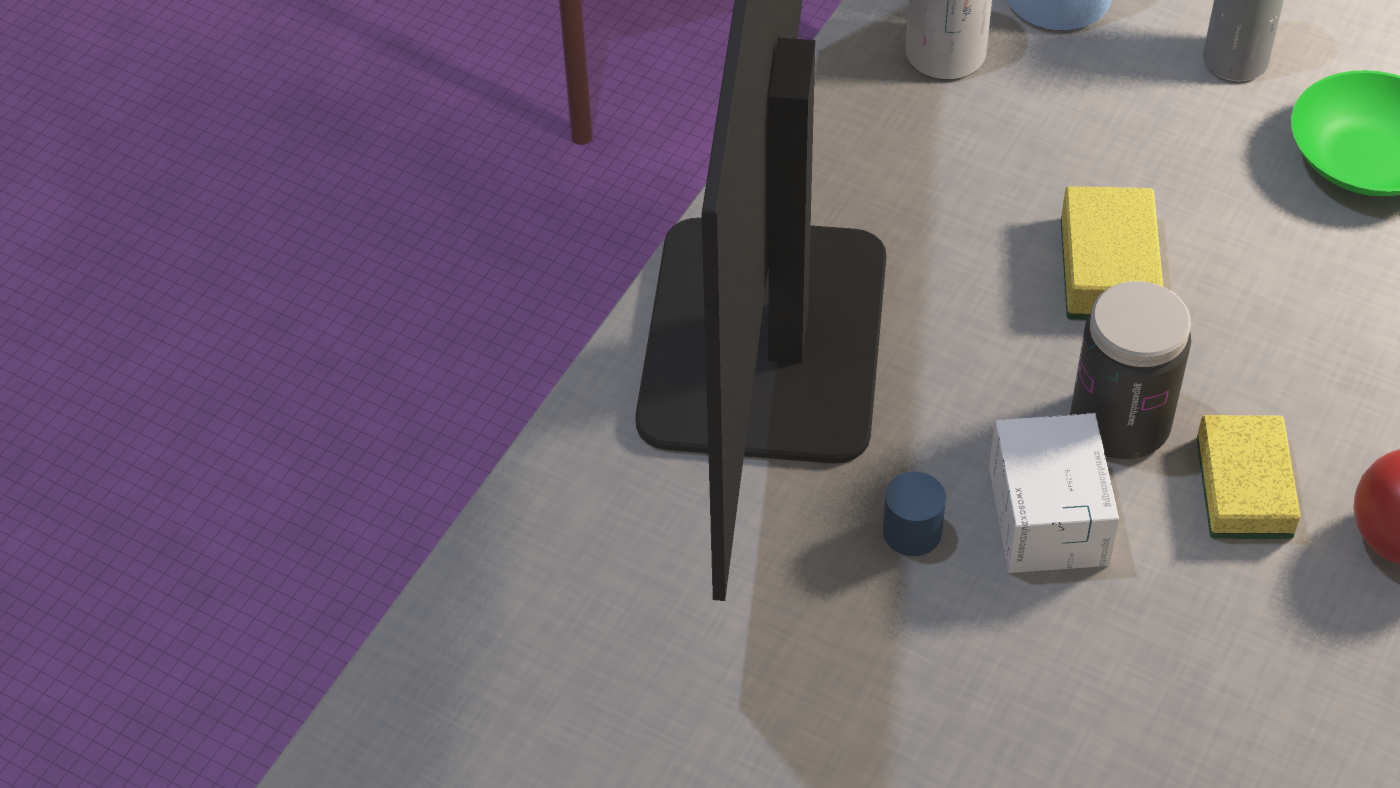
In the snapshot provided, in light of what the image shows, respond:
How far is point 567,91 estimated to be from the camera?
2.953 meters

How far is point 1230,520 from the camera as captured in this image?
1.597 m

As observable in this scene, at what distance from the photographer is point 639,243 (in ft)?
9.548

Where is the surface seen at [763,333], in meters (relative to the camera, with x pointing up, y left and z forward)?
(0.045, -0.047, 1.724)

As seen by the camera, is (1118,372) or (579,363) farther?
(579,363)

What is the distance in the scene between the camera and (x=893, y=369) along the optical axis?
1.714m

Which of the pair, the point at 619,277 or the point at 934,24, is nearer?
the point at 934,24

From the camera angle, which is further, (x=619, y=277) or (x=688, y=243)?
(x=619, y=277)

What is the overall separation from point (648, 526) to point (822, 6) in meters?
1.669

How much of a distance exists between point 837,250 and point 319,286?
124.4cm

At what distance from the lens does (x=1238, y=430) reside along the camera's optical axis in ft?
5.377

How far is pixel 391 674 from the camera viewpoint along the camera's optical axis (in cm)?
156.2

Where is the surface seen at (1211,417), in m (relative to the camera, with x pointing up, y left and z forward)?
(-0.017, -0.361, 1.646)

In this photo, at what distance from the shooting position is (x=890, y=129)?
73.41 inches

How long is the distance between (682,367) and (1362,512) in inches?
19.24

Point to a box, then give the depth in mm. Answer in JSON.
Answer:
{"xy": [1053, 493], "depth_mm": 1573}

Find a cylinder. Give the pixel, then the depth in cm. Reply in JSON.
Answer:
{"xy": [914, 513], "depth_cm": 158.2}

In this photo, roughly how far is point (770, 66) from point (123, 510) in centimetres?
140.8

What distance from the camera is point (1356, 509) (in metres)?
1.584
